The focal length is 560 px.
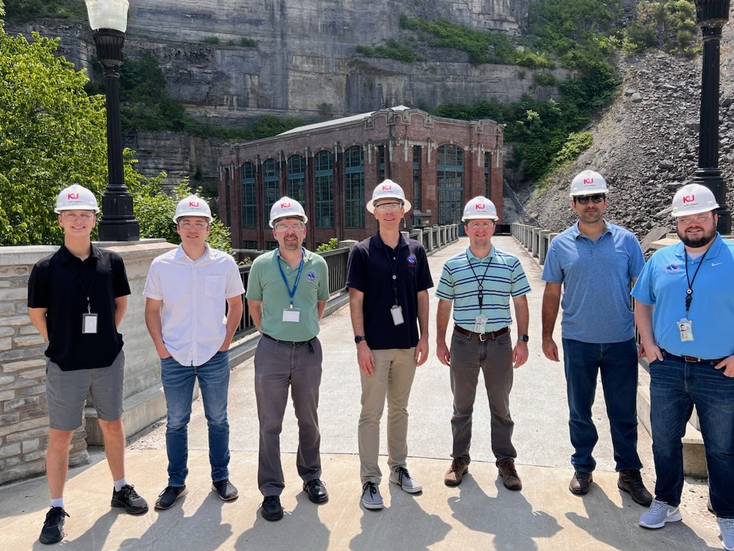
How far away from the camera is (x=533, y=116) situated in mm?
60414

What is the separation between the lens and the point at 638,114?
54356 millimetres

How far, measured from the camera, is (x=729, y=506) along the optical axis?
3.65 meters

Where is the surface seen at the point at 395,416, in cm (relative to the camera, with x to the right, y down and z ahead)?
(22, 111, 445)

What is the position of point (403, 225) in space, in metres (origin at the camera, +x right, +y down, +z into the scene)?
(2.43, -3.31, 37.01)

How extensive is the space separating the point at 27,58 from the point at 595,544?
18.6m

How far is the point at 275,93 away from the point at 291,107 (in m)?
2.54

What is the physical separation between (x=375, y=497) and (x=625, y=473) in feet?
6.35

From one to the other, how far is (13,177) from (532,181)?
5081cm

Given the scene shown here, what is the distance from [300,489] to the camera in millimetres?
4546

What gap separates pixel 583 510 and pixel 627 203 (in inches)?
1522

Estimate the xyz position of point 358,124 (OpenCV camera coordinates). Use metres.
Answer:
(-0.64, -11.04, 41.47)

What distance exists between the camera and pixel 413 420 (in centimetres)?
597

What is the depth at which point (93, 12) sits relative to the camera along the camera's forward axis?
6.30 m

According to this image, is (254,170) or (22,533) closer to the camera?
(22,533)

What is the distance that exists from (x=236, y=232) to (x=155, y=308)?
5162 centimetres

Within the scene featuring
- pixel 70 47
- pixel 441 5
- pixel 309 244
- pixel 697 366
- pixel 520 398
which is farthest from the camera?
pixel 441 5

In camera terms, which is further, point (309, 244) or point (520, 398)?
point (309, 244)

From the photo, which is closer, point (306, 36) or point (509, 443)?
point (509, 443)

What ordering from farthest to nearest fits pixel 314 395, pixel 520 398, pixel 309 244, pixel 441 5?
pixel 441 5
pixel 309 244
pixel 520 398
pixel 314 395

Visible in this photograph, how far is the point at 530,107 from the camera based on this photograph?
63.5 meters

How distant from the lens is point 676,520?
3.90 meters

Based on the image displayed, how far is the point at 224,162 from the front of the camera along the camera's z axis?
54.5m
